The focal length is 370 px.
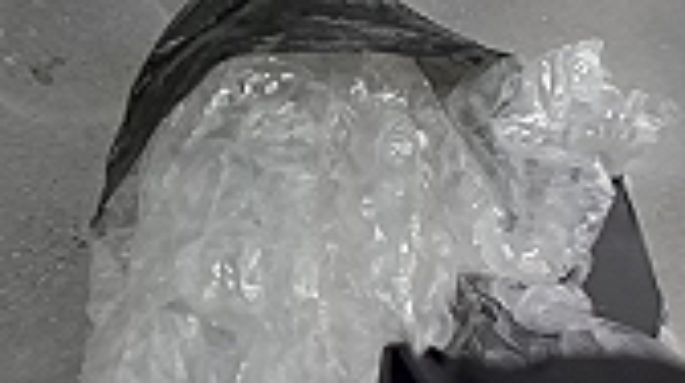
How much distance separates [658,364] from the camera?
107 millimetres

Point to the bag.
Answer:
[275, 205]

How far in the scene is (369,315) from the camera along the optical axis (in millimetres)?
125

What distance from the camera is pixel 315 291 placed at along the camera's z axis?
0.124m

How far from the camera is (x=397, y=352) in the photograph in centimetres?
10.2

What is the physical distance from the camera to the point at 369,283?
0.420 ft

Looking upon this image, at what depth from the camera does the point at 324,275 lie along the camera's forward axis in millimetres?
126
